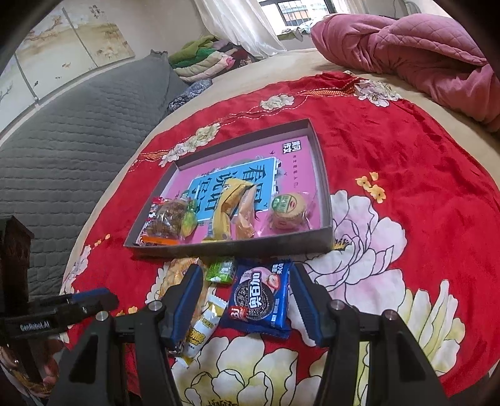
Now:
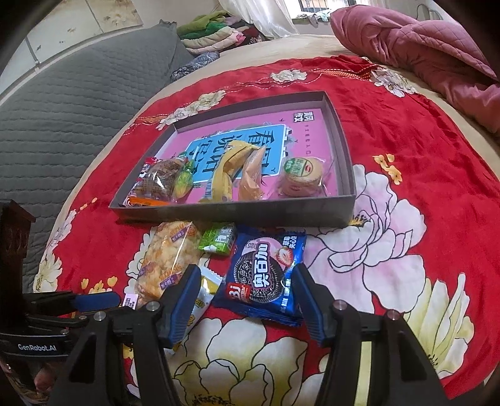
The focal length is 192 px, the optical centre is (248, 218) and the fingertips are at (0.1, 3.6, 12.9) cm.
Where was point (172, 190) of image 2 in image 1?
[179, 229]
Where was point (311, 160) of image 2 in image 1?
[295, 196]
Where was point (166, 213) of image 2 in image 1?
[176, 251]
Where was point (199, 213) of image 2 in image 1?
[204, 250]
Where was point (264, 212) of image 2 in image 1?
[259, 245]
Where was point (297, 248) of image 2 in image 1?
[284, 273]
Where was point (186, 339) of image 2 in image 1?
[199, 355]
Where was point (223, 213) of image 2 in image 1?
[225, 248]
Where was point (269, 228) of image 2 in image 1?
[264, 258]
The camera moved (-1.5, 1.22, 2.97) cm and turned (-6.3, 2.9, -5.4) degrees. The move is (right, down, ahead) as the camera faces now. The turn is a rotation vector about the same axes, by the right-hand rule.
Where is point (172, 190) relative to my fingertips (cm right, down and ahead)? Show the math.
In image 1: (179, 229)
Lens distortion: too large to triangulate
Depth ~ 22.0 cm
Right of the camera ~ -9.3 cm
Down from the camera ~ -3.4 cm
Offset = (right, down, depth) - fingertips = (-9.3, -3.4, 22.0) - (0.1, 3.6, 12.9) = (-9.4, -7.0, 9.1) cm
Between the fingers? no
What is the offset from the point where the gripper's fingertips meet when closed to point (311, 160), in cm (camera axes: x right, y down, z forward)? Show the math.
In image 1: (295, 196)
Lens distortion: too large to triangulate
Depth ~ 16.0 cm
Right of the camera ~ 5.6 cm
Down from the camera ~ -5.2 cm
Offset = (right, down, depth) - fingertips = (5.6, -5.2, 16.0) - (0.1, 3.6, 12.9) = (5.5, -8.8, 3.1) cm
Between the fingers? no
